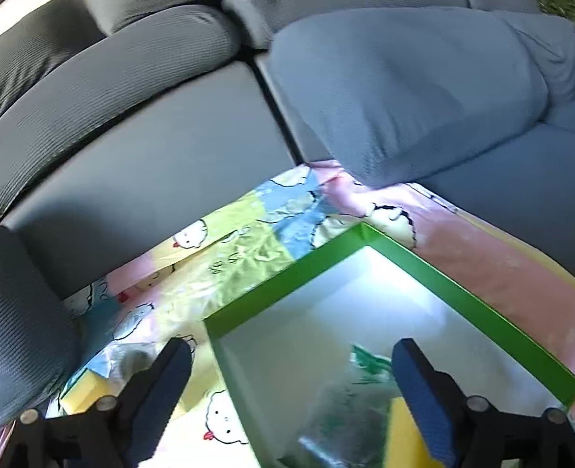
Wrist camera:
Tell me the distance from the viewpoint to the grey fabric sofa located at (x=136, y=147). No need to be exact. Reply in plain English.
The depth is 52 cm.

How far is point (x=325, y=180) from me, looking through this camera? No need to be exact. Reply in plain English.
Somewhere near 60 cm.

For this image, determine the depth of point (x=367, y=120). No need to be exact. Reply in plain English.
42 cm or so.

